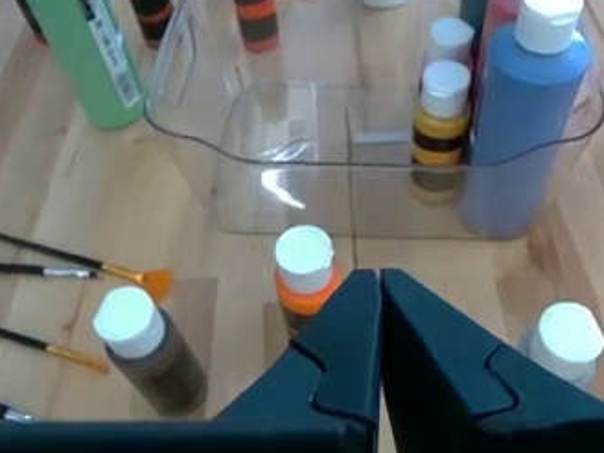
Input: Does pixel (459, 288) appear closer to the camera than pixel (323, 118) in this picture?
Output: Yep.
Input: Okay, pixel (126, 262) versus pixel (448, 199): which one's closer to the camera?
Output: Pixel (448, 199).
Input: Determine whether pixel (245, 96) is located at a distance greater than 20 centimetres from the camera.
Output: Yep.
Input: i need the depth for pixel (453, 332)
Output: About 7.9 centimetres.
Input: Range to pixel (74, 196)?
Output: About 44.3 centimetres.
